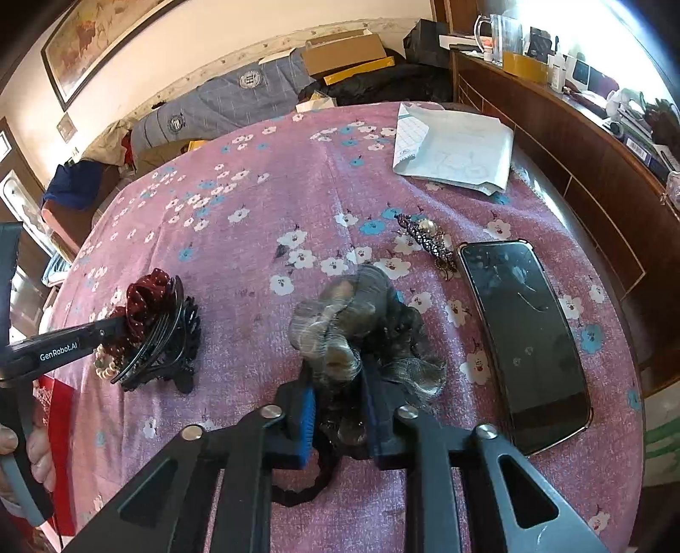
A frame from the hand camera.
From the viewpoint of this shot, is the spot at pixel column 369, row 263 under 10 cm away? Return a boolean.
false
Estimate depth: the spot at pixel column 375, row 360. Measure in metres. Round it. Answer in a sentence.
The camera sees the spot at pixel column 375, row 360 at a depth of 0.11 m.
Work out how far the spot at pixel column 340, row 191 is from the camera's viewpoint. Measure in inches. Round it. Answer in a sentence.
In this image, the depth of the spot at pixel column 340, row 191 is roughly 10 in.
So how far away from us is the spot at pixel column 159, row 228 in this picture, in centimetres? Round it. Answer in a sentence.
The camera sees the spot at pixel column 159, row 228 at a depth of 31 cm.
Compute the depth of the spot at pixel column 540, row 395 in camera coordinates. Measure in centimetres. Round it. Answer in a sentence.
The spot at pixel column 540, row 395 sits 12 cm from the camera.
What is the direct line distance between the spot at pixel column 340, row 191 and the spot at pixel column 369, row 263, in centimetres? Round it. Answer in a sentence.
Measured point to point, the spot at pixel column 340, row 191 and the spot at pixel column 369, row 263 are 10 cm apart.
